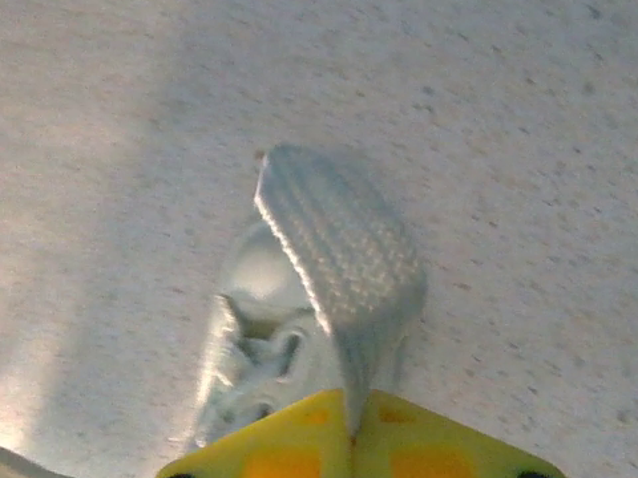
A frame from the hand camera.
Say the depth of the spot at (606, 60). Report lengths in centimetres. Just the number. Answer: 20.7
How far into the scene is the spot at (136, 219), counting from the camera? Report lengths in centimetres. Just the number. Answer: 36.0
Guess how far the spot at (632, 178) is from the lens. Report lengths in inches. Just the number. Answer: 7.9
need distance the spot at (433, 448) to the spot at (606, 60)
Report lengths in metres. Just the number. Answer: 0.200
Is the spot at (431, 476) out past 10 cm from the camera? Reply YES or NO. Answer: NO
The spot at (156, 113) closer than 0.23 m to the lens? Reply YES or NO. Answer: NO
